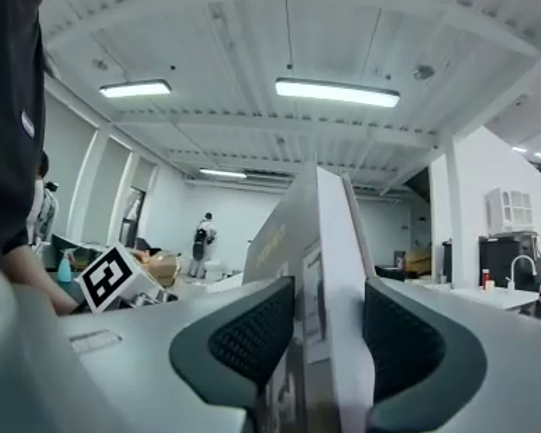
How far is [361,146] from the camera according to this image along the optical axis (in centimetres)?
312.9

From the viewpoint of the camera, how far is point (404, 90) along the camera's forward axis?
64.80 inches

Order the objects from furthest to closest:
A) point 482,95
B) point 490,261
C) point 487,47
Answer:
point 490,261, point 482,95, point 487,47

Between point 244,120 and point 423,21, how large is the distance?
251.2 cm

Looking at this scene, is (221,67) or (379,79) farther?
(221,67)

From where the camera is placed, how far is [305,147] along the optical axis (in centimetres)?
362.5

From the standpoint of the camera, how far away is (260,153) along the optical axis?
4290 mm

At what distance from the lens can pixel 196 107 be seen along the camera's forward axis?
290.0 cm

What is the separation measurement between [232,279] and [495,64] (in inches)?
162.65

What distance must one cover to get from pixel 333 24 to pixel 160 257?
4556 millimetres

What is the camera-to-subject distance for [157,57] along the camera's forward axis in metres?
1.920

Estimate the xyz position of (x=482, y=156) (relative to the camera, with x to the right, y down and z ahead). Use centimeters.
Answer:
(361.2, -92.3, 232.0)

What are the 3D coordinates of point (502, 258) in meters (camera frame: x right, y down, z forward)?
(2.258, 0.580, 1.309)

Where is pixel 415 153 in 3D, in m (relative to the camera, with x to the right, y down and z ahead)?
(2.436, -1.032, 2.868)

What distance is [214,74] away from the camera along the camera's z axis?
6.875 ft

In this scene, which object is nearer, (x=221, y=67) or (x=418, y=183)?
(x=221, y=67)

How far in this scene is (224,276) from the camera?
5639 millimetres

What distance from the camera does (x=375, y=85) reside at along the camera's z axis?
170.1cm

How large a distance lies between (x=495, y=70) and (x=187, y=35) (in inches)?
118.55

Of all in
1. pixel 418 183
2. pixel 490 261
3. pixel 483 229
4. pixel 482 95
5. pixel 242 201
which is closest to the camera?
pixel 482 95

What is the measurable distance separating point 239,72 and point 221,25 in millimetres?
609

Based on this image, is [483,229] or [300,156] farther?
[300,156]

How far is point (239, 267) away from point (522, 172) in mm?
6804
